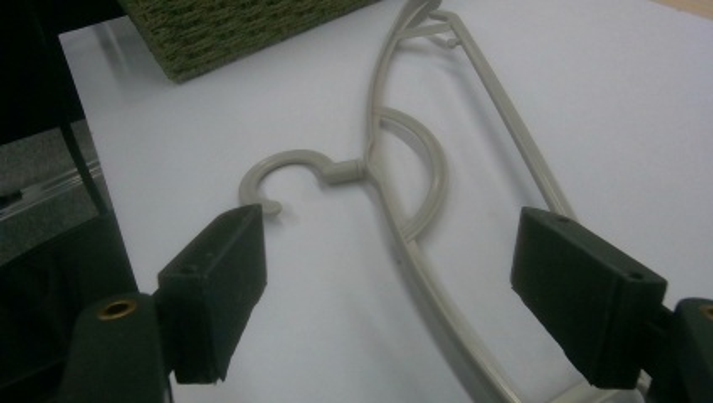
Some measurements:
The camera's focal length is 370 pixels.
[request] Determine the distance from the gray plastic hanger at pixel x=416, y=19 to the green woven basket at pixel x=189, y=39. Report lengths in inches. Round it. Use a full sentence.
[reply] The distance from the gray plastic hanger at pixel x=416, y=19 to the green woven basket at pixel x=189, y=39 is 8 in.
